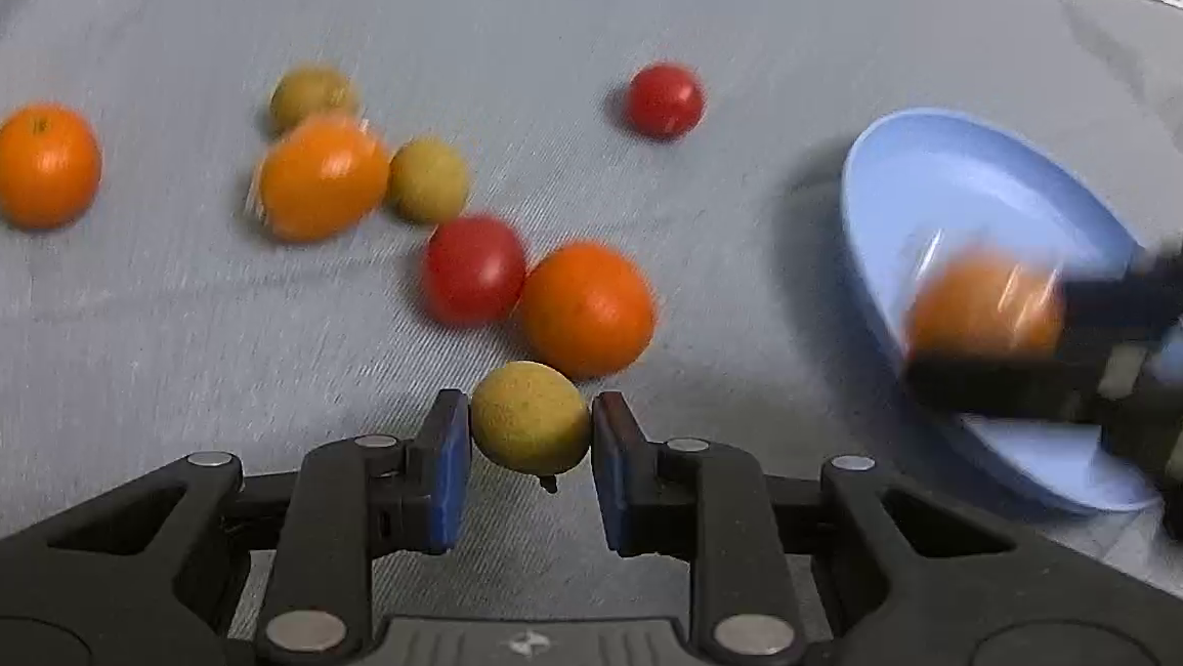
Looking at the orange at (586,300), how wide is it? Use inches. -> 1.4 in.
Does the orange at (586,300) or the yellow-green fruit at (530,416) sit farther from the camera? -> The orange.
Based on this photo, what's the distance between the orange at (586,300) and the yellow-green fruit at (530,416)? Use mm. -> 64 mm.
